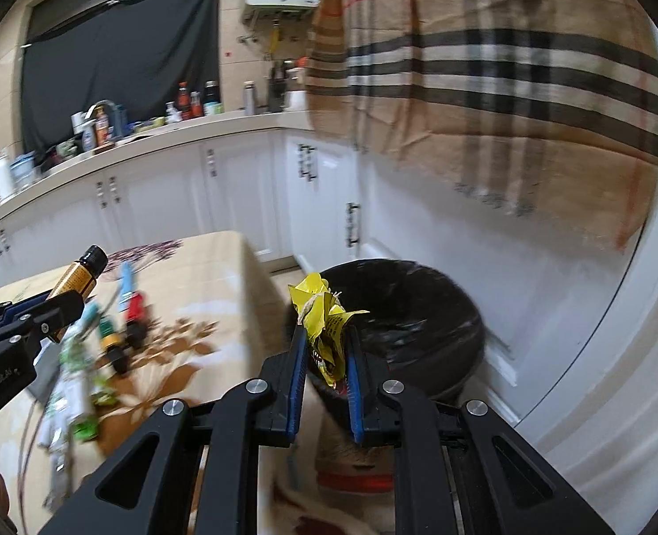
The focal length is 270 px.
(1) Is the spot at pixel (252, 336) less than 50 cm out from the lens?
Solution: yes
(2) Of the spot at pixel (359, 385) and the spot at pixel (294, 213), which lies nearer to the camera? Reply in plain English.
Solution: Measured from the camera, the closer of the spot at pixel (359, 385) and the spot at pixel (294, 213) is the spot at pixel (359, 385).
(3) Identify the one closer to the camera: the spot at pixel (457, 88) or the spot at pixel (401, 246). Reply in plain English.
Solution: Between the spot at pixel (401, 246) and the spot at pixel (457, 88), the nearer to the camera turns out to be the spot at pixel (457, 88).
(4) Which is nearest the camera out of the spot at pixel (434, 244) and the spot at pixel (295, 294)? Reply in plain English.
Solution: The nearer to the camera, of the spot at pixel (434, 244) and the spot at pixel (295, 294), is the spot at pixel (295, 294).
